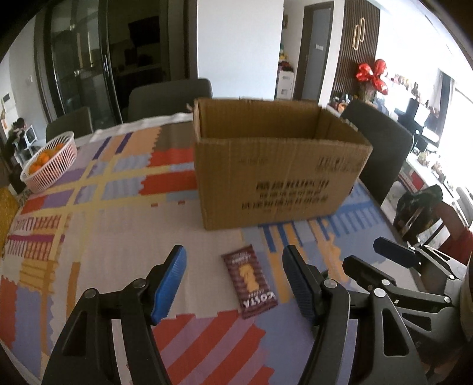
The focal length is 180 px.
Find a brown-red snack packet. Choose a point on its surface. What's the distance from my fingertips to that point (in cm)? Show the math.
Where the fingertips would meet: pixel (234, 248), depth ≈ 13.1 cm
Brown-red snack packet: pixel (257, 298), depth ≈ 20.1 cm
Forward = object depth - fingertip depth = 20.1 - 13.1 = 7.0 cm
Right of the fingertips ≈ 2.8 cm
Down from the fingertips ≈ 8.5 cm
Distance = √(forward² + right² + down²) = √(7.0² + 2.8² + 8.5²) = 11.4 cm
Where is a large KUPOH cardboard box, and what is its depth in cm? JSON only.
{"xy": [270, 162], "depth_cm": 18.5}
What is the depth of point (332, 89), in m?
1.856
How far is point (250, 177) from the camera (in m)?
0.198
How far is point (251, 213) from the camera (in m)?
0.251
